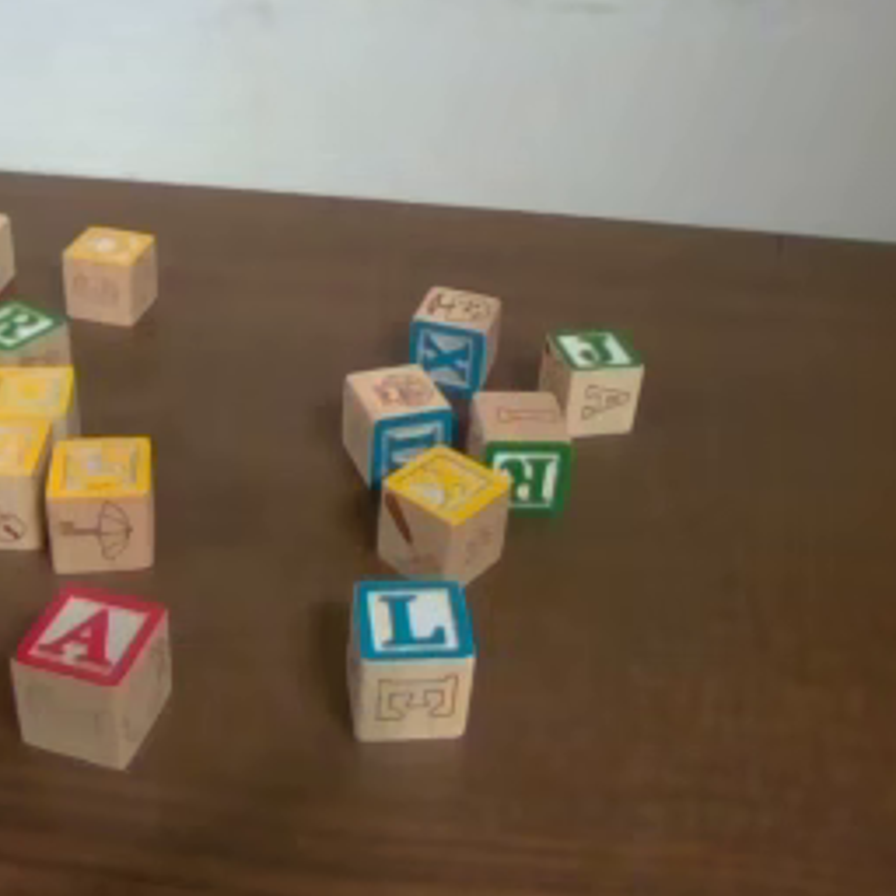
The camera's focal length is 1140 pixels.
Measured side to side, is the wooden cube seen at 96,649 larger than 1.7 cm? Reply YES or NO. YES
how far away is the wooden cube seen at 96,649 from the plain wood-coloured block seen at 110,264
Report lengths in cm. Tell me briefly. Around 23 cm.
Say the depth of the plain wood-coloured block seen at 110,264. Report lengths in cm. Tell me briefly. About 48 cm from the camera.
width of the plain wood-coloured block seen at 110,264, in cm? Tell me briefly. Around 4 cm across.
